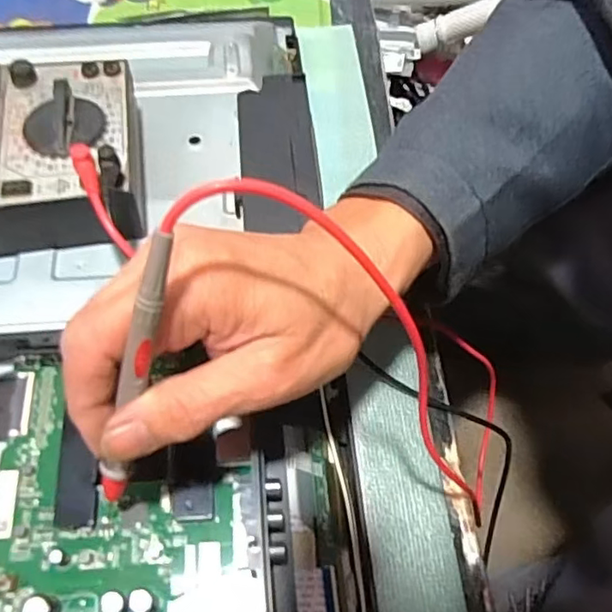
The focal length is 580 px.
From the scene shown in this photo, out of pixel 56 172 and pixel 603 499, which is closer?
pixel 56 172

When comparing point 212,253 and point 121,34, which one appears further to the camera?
point 121,34

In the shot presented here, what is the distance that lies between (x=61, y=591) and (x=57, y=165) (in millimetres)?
217

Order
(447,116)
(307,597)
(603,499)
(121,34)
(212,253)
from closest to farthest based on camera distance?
(212,253)
(307,597)
(447,116)
(121,34)
(603,499)

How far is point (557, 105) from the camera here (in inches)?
11.10

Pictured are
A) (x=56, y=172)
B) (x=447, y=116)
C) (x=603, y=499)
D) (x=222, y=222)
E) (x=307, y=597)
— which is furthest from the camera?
(x=603, y=499)

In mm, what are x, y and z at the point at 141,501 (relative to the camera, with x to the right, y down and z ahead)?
(-76, 90, 253)

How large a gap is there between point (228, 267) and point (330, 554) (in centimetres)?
15.2

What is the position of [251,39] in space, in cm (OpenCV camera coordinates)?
(-4.1, -19.4, 43.7)

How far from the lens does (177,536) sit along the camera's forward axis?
0.810 ft

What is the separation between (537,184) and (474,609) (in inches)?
8.36

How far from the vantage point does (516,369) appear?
68.0 centimetres

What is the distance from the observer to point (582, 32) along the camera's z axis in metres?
0.294

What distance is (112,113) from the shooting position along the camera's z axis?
33.6 cm

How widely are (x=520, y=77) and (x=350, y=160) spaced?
6.39 inches

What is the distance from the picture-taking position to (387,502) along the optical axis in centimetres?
30.7

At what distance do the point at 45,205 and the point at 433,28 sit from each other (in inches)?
24.36

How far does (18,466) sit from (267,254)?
0.524ft

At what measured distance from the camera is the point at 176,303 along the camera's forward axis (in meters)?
0.190

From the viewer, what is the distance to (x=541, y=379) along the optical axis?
26.54 inches

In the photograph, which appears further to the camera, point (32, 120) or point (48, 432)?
point (32, 120)

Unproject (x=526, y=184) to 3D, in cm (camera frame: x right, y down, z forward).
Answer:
(10.1, -5.5, 28.0)

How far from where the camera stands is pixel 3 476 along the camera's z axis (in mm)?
256
